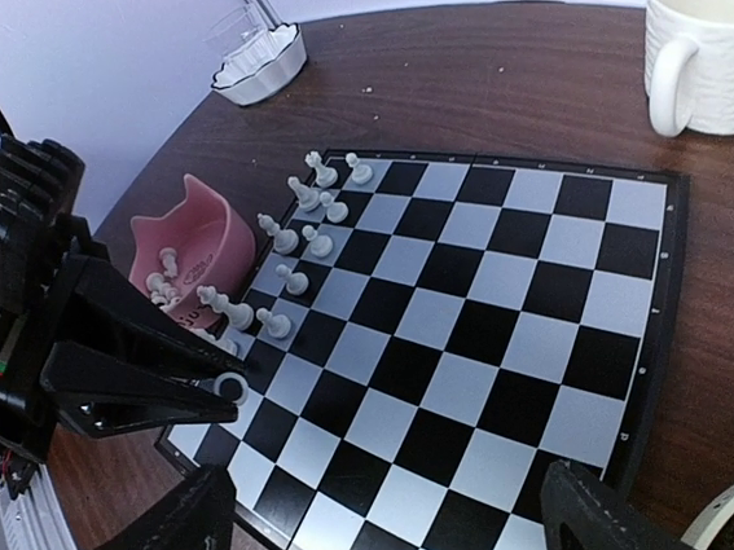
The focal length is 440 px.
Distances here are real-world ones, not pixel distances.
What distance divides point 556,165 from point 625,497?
0.636 ft

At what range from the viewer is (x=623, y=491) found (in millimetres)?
149

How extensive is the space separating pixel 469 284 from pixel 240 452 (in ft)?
0.554

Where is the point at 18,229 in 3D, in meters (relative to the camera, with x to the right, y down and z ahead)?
(-0.082, -0.010, 0.081)

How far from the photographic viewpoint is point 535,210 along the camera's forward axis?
0.791 ft

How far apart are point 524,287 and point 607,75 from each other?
0.694ft

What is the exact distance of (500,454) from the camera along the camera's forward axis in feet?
0.599

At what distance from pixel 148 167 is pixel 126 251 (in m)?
0.181

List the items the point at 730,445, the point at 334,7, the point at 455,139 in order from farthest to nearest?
the point at 334,7 > the point at 455,139 > the point at 730,445

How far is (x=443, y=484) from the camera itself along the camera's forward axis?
18.7 cm

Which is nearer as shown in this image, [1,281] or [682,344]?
[1,281]

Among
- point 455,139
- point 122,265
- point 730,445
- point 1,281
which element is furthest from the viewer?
point 122,265

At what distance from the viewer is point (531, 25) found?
1.208ft

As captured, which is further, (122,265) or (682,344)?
(122,265)

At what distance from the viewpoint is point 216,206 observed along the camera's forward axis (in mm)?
377

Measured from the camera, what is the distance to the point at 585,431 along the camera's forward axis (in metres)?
0.170

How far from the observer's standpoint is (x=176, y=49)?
627 mm

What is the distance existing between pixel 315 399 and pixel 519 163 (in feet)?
0.628

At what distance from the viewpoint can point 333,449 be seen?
222 mm

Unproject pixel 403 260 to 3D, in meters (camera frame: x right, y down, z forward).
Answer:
(0.022, -0.009, 0.266)

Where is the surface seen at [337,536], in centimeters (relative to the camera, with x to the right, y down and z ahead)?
(-1.6, 13.2, 19.5)

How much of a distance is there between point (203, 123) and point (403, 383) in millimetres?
520

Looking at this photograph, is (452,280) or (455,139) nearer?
(452,280)
